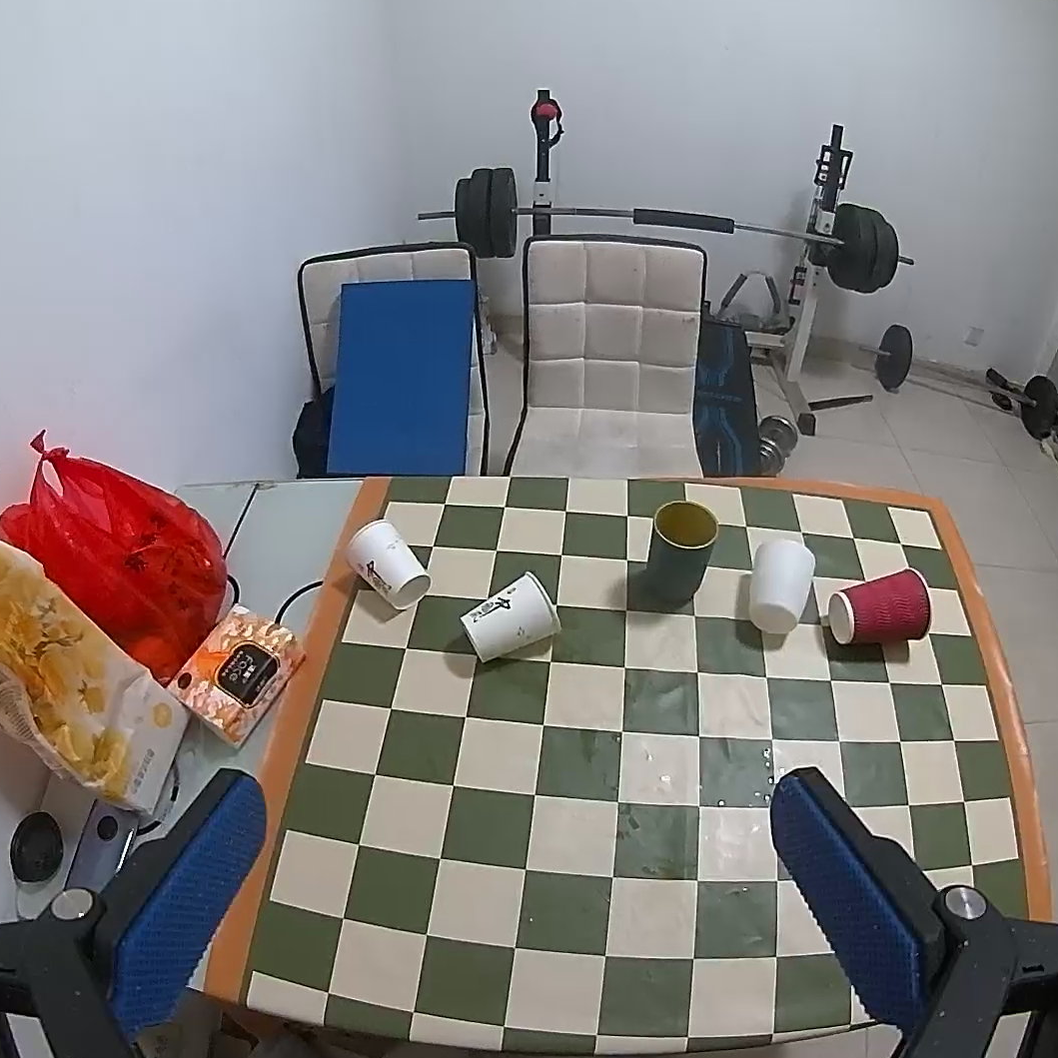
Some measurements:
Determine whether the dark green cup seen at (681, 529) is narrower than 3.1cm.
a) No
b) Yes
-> a
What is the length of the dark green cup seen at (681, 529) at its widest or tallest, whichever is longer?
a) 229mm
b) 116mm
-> b
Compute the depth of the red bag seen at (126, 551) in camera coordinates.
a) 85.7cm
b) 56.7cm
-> b
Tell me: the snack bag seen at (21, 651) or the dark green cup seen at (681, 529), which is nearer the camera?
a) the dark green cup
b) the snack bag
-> b
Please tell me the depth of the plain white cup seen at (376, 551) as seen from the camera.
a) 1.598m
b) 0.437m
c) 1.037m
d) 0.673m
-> d
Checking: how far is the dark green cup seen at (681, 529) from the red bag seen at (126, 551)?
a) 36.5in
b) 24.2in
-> b
